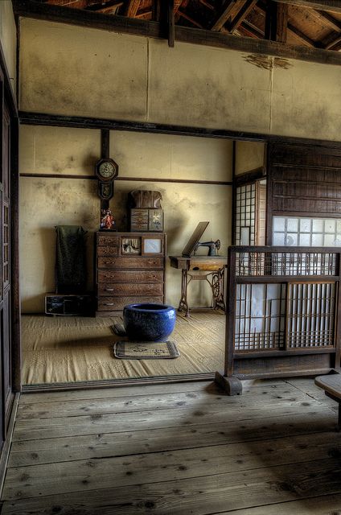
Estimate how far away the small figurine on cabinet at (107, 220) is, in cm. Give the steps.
Opposite edges: (108, 208), (108, 230)
True size ≈ 34.3 cm
Size in the image = 230 - 208 = 22 px
Focal length ≈ 400 px
Distance = focal length · true size / size in the image = 400 · 34.3 / 22 = 623.6 cm
